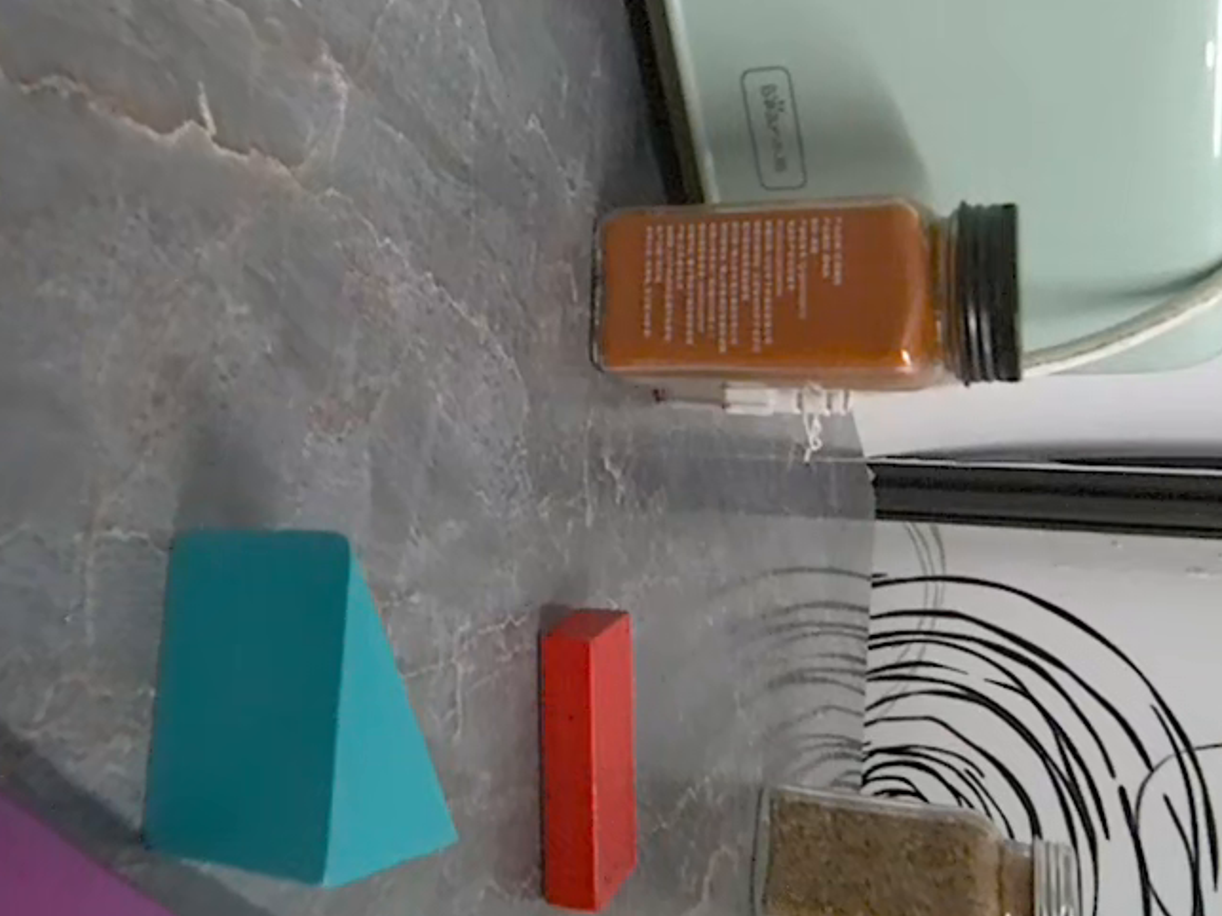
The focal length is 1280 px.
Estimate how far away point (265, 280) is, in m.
0.20
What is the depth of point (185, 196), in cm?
18.6
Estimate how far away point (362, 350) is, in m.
0.23
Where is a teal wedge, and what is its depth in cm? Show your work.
Position in the image: (278, 702)
Opposite edges: (157, 692), (417, 720)
Size in the image = sqrt((417 - 157)^2 + (720 - 692)^2) = 262 px
Real size: about 3.6 cm
Depth = focal length * real size / size in the image = 1280 * 3.6 / 262 = 17.6 cm
